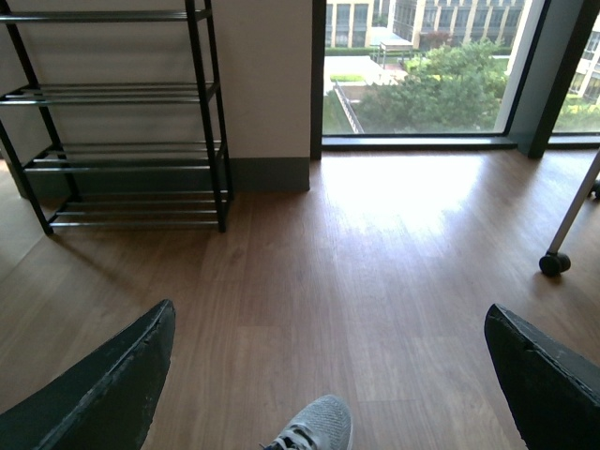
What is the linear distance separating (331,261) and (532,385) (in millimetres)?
853

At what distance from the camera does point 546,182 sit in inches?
50.98

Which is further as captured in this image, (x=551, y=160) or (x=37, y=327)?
(x=551, y=160)

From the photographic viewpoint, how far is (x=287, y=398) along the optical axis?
627 millimetres

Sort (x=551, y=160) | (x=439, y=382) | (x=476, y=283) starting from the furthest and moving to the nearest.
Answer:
(x=551, y=160) > (x=476, y=283) > (x=439, y=382)

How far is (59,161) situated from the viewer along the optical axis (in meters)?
1.063

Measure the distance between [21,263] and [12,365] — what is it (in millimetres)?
332

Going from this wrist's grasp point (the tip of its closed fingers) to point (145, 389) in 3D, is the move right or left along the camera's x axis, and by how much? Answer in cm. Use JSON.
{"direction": "left", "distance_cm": 4.2}

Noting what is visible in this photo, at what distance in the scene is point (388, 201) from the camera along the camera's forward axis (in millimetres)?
1188

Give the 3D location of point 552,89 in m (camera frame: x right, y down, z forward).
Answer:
(0.891, -0.495, 1.306)

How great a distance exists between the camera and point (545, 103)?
1341mm

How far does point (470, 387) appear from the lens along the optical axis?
2.102 feet

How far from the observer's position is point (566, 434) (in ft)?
0.237

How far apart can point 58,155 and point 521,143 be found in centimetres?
164.8

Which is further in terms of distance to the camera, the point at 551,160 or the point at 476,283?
the point at 551,160

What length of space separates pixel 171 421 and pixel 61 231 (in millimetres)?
711

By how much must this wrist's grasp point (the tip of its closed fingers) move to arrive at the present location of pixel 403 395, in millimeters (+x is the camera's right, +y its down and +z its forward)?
(167, 259, 529)

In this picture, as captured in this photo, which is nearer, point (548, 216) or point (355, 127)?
point (548, 216)

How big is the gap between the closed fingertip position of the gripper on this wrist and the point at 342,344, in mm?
655

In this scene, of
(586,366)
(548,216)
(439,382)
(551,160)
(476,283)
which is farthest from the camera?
(551,160)

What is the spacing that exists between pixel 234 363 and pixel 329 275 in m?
0.310

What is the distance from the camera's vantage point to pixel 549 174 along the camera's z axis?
1.346 m

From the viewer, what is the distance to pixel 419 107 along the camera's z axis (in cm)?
150.8

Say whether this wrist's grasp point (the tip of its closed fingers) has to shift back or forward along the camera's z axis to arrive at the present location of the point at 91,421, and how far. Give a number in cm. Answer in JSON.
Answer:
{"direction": "back", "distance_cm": 3.6}

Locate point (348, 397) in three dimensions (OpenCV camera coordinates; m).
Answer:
(0.081, 0.284, 0.627)

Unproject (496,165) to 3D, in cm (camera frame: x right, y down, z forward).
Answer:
(74.7, -24.4, 141.4)

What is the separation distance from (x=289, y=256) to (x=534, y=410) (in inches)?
34.43
